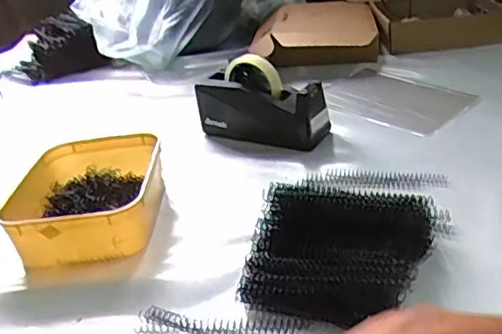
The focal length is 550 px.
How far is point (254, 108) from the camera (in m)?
0.825
